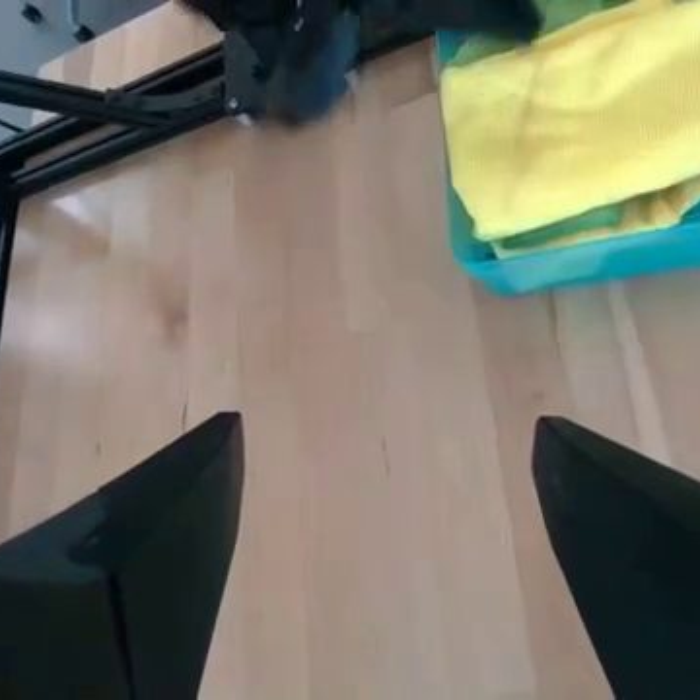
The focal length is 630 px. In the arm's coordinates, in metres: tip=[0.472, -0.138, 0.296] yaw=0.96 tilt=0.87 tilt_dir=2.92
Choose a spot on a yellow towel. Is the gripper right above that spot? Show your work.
Yellow towel: at (611, 98)
Where the gripper would land: (556, 577)
Offset right in the picture ≈ 0.074 m
Offset up in the picture ≈ 0.238 m
Picture right, in the arm's axes = (cos(yaw), sin(yaw)) = (cos(0.96), sin(0.96)) = (0.574, 0.819)
Picture up, in the arm's axes = (-sin(yaw), cos(yaw)) = (-0.819, 0.574)
Move = offset right × picture right + offset up × picture up = 0.074 × (0.574, 0.819) + 0.238 × (-0.819, 0.574) = (-0.152, 0.197) m
Goal = tip + move = (0.472, -0.138) + (-0.152, 0.197) = (0.320, 0.059) m
Distance to move = √((-0.152)² + 0.197²) = 0.249 m
Lined up (within 0.02 m)? 0.249 ≥ 0.02, so no
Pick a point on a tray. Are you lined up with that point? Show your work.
Tray: at (642, 247)
Where the gripper would land: (556, 577)
Offset right in the picture ≈ 0.077 m
Offset up in the picture ≈ 0.175 m
Picture right, in the arm's axes = (cos(yaw), sin(yaw)) = (cos(0.96), sin(0.96)) = (0.574, 0.819)
Picture up, in the arm's axes = (-sin(yaw), cos(yaw)) = (-0.819, 0.574)
Move = offset right × picture right + offset up × picture up = 0.077 × (0.574, 0.819) + 0.175 × (-0.819, 0.574) = (-0.099, 0.164) m
Goal = tip + move = (0.472, -0.138) + (-0.099, 0.164) = (0.373, 0.026) m
Distance to move = √((-0.099)² + 0.164²) = 0.192 m
Lined up (within 0.02 m)? 0.192 ≥ 0.02, so no
